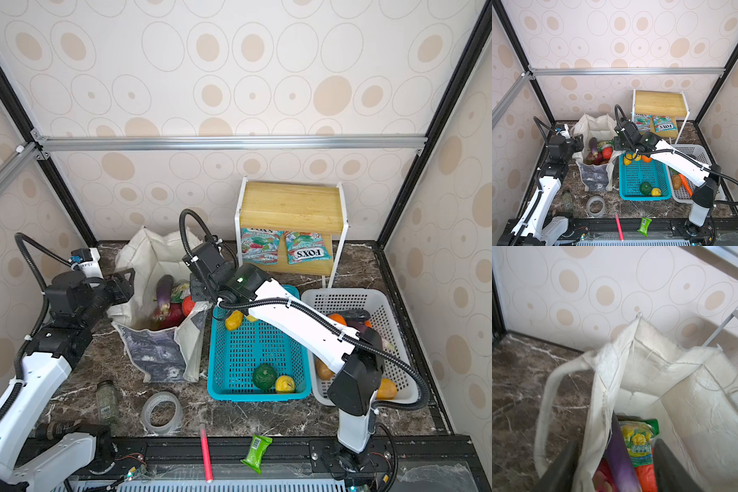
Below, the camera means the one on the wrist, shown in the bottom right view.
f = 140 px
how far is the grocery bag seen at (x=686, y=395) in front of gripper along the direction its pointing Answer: ~14.4 centimetres.
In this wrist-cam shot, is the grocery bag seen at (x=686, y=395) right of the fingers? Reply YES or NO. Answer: YES.
